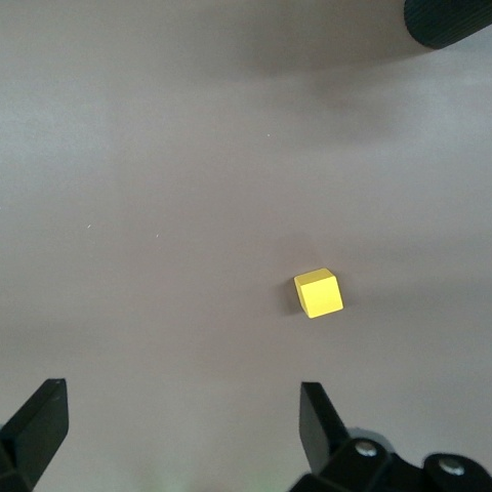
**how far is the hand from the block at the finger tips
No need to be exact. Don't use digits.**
Forty-one centimetres.

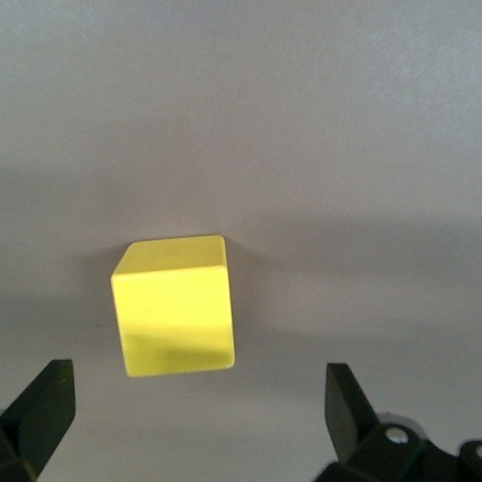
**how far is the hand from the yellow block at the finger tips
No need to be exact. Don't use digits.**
Four centimetres.

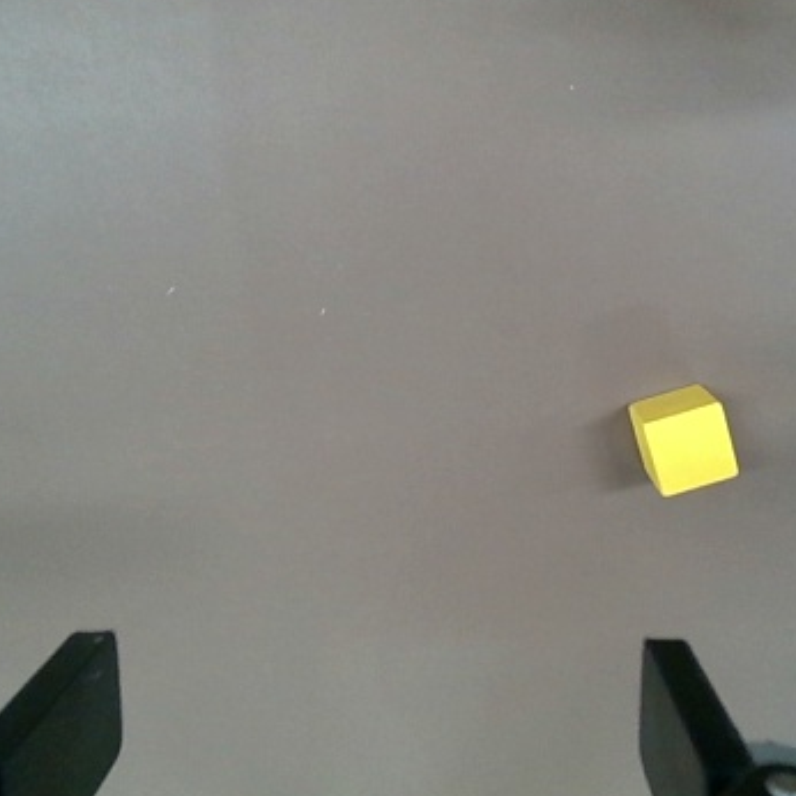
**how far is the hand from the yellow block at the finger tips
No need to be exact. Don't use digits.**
Forty-one centimetres.

